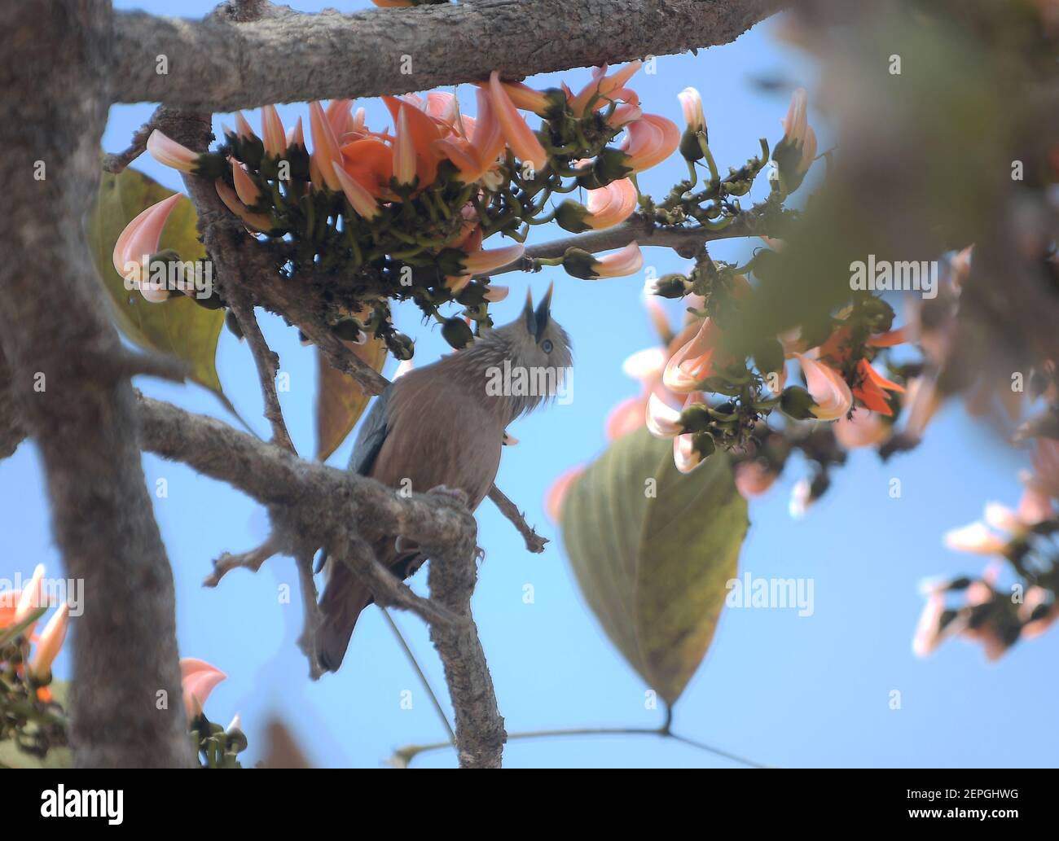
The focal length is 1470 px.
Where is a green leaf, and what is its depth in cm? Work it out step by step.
Position in the image: (656, 554)
Edge pixels: (641, 430), (673, 703)
Size in pixels = sqrt((673 - 641)**2 + (703 - 430)**2) = 275 px
Physical size ~ 10.9 cm
Distance from the camera = focal length * physical size / size in pixels = 1470 * 10.9 / 275 = 58.3 cm
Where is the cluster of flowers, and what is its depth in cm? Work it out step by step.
Position in the image: (423, 190)
Edge pixels: (122, 236), (673, 151)
Size in pixels = sqrt((673 - 122)**2 + (236 - 151)**2) = 558 px
Physical size ~ 19.6 cm
Distance from the camera = focal length * physical size / size in pixels = 1470 * 19.6 / 558 = 51.6 cm
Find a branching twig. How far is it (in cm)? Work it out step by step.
Position in the image: (660, 732)
Edge pixels: (396, 751), (765, 767)
Size in pixels = sqrt((765 - 396)**2 + (767 - 751)**2) = 369 px
Physical size ~ 14.7 cm
Distance from the camera = focal length * physical size / size in pixels = 1470 * 14.7 / 369 = 58.6 cm
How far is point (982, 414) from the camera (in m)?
0.277
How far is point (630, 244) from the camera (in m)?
0.567
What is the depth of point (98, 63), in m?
0.433
